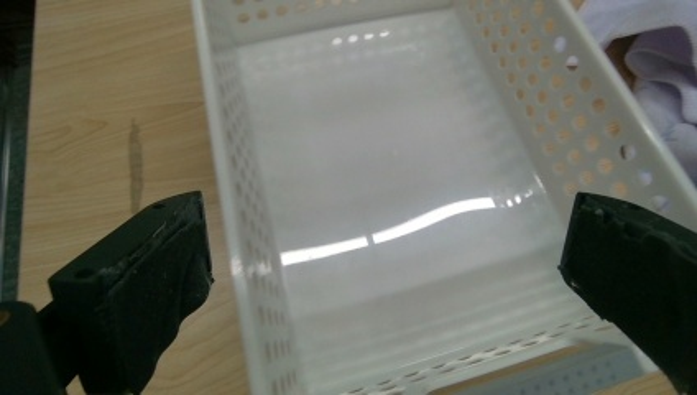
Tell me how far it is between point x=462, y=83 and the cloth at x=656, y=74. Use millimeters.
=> 144mm
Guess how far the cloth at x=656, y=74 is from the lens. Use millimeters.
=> 269mm
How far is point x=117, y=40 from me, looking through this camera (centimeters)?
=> 29.4cm
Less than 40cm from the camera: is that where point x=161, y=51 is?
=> yes
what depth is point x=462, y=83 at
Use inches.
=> 11.1in
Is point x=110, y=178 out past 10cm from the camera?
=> yes
